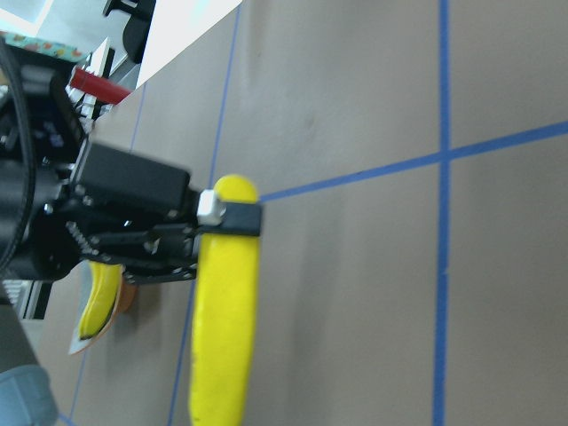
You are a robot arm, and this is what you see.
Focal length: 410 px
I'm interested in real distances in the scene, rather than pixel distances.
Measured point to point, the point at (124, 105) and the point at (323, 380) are 98.4 centimeters apart.
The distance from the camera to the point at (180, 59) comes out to 90.5 centimeters.
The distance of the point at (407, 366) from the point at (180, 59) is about 80.1 centimeters.
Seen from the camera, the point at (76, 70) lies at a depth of 117.8 centimeters.
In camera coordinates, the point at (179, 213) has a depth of 23.6 centimeters.
